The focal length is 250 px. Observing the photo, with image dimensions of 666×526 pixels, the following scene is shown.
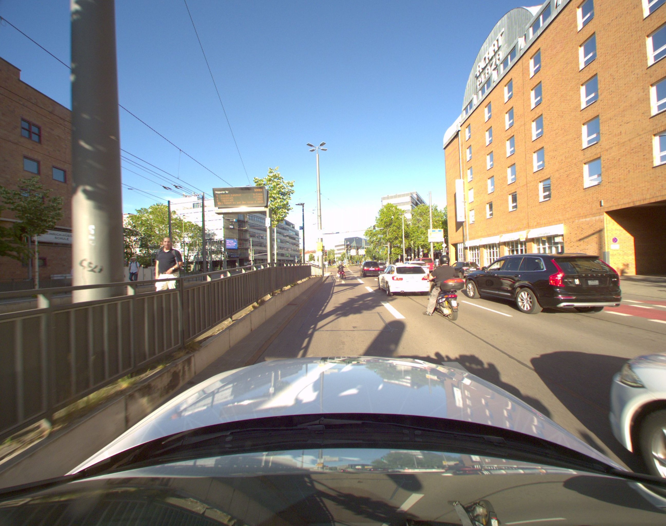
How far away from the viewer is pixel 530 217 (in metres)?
22.7

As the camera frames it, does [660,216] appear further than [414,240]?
No

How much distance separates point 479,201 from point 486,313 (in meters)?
28.4

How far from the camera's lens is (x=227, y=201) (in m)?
7.90

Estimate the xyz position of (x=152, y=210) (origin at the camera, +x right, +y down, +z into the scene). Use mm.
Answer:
(-51205, -13865, 68928)

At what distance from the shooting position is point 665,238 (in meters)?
16.2

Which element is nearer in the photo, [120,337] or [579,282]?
[120,337]

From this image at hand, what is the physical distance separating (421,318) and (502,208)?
26062 mm

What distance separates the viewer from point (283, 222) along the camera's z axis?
1329cm

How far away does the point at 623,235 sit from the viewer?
1629 cm

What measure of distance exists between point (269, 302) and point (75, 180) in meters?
4.69

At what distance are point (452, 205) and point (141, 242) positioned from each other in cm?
6623

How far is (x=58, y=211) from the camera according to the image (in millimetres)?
12270

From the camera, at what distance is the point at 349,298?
10.9 meters

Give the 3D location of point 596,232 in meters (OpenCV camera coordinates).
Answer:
(17.59, -1.95, 16.91)

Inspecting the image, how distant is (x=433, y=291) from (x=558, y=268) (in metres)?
3.19

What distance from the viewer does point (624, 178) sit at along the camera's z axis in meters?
15.2

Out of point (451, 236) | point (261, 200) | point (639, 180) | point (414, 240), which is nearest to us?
point (261, 200)

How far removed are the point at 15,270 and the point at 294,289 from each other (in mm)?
31372

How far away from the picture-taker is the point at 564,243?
19602mm

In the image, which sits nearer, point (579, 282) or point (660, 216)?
point (579, 282)

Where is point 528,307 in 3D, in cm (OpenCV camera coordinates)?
(574, 137, 751)

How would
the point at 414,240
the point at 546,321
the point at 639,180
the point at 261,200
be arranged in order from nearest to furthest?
the point at 546,321, the point at 261,200, the point at 639,180, the point at 414,240
